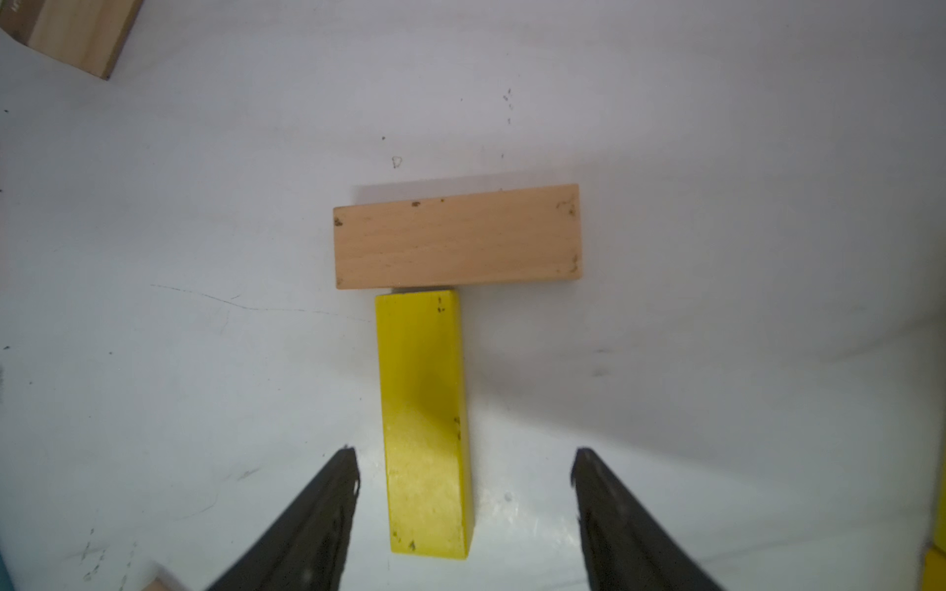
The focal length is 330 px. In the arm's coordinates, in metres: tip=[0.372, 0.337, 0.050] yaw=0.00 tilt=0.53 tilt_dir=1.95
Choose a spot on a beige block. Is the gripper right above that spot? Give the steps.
Beige block: at (456, 237)
Going straight down, the gripper lands at: (483, 425)
Error right in the picture ≈ -0.007 m
Error up in the picture ≈ 0.066 m
Picture right, in the arm's axes = (cos(yaw), sin(yaw)) = (cos(0.00), sin(0.00)) = (1.000, 0.000)
Picture up, in the arm's axes = (-sin(yaw), cos(yaw)) = (0.000, 1.000)
Move = error right × picture right + error up × picture up = -0.007 × (1.000, 0.000) + 0.066 × (0.000, 1.000) = (-0.007, 0.066) m
Target = tip + move = (0.372, 0.337) + (-0.007, 0.066) = (0.365, 0.403) m
Distance to move = √((-0.007)² + 0.066²) = 0.066 m
Lined up (within 0.02 m)? 0.066 ≥ 0.02, so no
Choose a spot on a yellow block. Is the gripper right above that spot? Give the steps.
Yellow block: at (422, 420)
Going straight down, the gripper lands at: (483, 425)
Error right in the picture ≈ -0.020 m
Error up in the picture ≈ 0.005 m
Picture right, in the arm's axes = (cos(yaw), sin(yaw)) = (cos(0.00), sin(0.00)) = (1.000, 0.000)
Picture up, in the arm's axes = (-sin(yaw), cos(yaw)) = (0.000, 1.000)
Move = error right × picture right + error up × picture up = -0.020 × (1.000, 0.000) + 0.005 × (0.000, 1.000) = (-0.020, 0.005) m
Target = tip + move = (0.372, 0.337) + (-0.020, 0.005) = (0.352, 0.342) m
Distance to move = √((-0.020)² + 0.005²) = 0.021 m
Lined up (within 0.02 m)? 0.021 ≥ 0.02, so no
